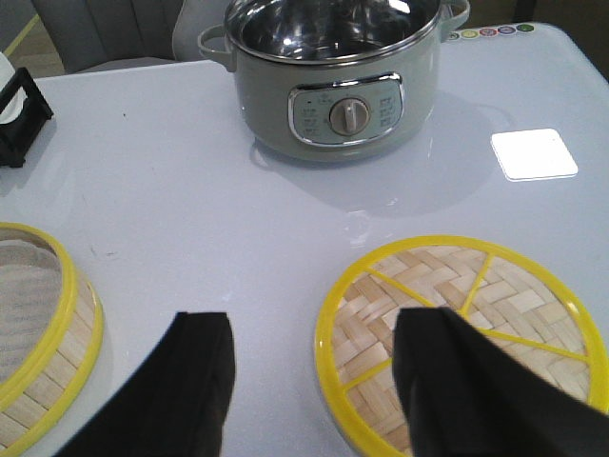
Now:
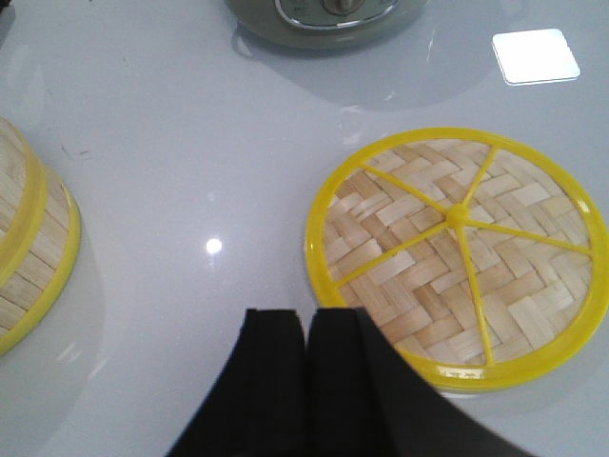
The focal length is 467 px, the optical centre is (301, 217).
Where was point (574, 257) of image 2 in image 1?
[571, 364]
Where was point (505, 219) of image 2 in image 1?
[503, 325]
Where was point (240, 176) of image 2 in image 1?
[254, 277]
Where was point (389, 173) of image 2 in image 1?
[393, 278]
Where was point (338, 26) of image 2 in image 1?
[345, 144]
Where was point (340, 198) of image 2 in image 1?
[347, 301]
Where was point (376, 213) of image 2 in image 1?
[382, 317]
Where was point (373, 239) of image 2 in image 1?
[379, 342]
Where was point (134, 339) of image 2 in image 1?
hidden
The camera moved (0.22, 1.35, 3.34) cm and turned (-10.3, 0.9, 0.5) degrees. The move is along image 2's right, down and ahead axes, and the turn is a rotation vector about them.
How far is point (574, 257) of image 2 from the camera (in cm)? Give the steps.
Match in image 1: (571, 364)
Lens distortion: small
With the camera's turn undone = (571, 364) rotated by (10.3, -0.9, -0.5) degrees = (552, 273)
Shift in x = 552 − 574 = -22 px
Pixels from centre = 552 − 301 = 251 px
Depth = (focal length × move right − pixels from centre × move ahead) ÷ shift = (467 × 0.22 − 251 × 3.34) ÷ (-22) = (102.74 − 838.34) ÷ (-22) = -735.6 ÷ (-22) = 33.4 cm
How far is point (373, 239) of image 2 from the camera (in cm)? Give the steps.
Match in image 1: (379, 342)
Lens distortion: small
With the camera's turn undone = (379, 342) rotated by (10.3, -0.9, -0.5) degrees = (370, 254)
Shift in y = 254 − 239 = 15 px
Pixels from centre = 254 − 217 = 37 px
Depth = (focal length × move down − pixels from centre × move ahead) ÷ shift = (467 × 1.35 − 37 × 3.34) ÷ 15 = (630.45 − 123.58) ÷ 15 = 506.87 ÷ 15 = 33.8 cm
